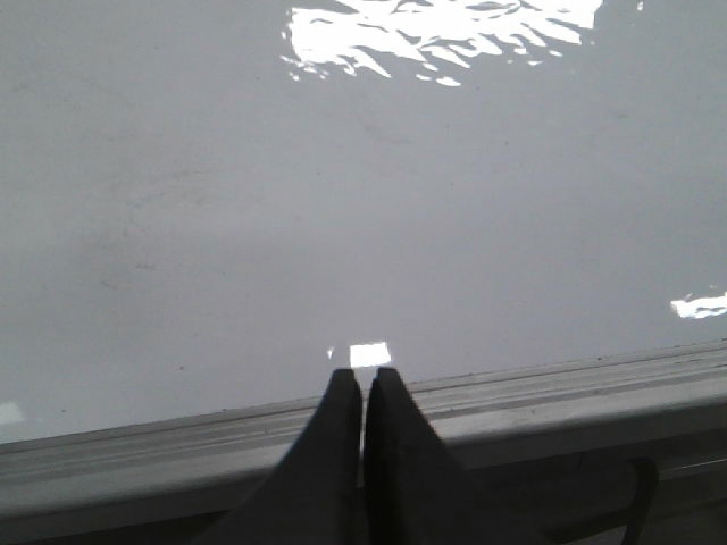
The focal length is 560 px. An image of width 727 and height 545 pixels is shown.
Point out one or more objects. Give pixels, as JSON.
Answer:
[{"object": "rail", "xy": [511, 393]}]

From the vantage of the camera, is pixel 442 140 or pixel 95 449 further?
pixel 442 140

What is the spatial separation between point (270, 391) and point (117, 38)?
0.455 feet

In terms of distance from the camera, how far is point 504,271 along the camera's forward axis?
0.210m

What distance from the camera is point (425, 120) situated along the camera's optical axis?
220 millimetres

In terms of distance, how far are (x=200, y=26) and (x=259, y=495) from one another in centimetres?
18.6

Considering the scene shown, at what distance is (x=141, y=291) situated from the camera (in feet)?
0.617

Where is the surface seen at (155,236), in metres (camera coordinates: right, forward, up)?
(-0.072, 0.193, 0.005)

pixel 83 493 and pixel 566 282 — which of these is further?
pixel 566 282

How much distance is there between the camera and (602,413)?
0.190 m

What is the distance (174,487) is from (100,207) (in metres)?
0.096

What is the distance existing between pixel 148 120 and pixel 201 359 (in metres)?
0.088

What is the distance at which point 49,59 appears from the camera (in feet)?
0.660

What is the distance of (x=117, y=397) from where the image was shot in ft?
0.577

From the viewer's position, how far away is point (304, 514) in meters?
0.065

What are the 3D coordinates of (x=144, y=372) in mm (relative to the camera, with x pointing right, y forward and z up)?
(-70, 180, -39)

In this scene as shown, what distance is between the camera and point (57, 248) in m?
0.188
